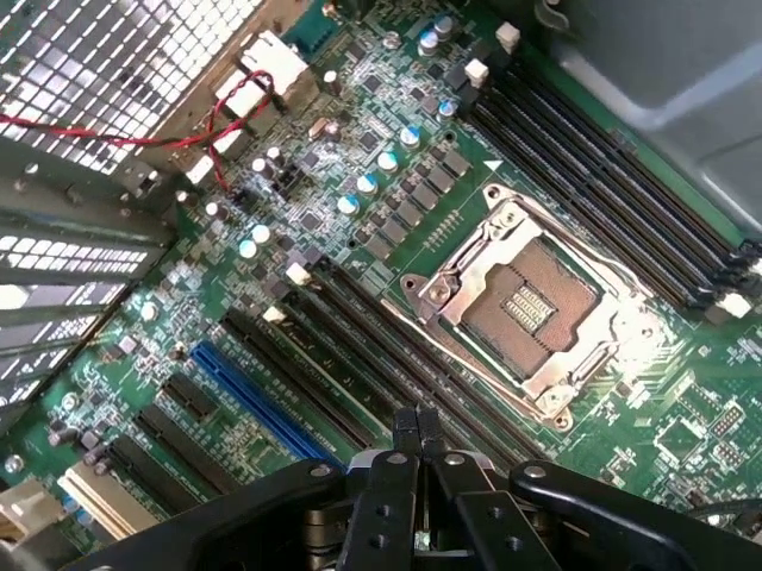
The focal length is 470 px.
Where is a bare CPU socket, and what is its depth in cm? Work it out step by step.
Location: (535, 302)
Edge pixels: (454, 252), (603, 362)
Span in the image = sqrt((603 - 454)^2 + (362 - 252)^2) = 185 px
Real span: about 8.2 cm
Depth = focal length * real span / span in the image = 470 * 8.2 / 185 = 20.8 cm
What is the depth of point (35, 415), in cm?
22.4
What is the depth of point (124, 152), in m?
0.18
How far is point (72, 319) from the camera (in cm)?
19.8
